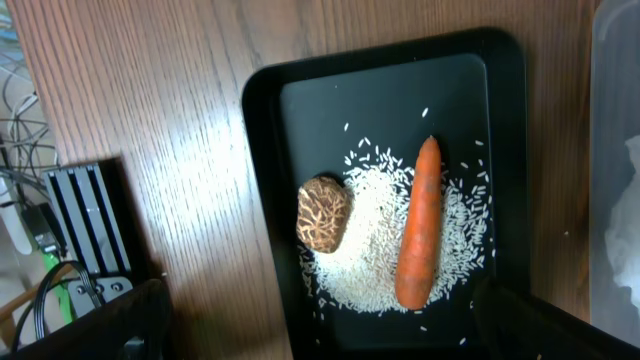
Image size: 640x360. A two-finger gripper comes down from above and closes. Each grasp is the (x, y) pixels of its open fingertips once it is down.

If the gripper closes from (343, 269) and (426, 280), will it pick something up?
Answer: No

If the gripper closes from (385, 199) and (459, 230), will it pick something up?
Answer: Yes

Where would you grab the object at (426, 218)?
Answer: [[390, 219], [452, 225]]

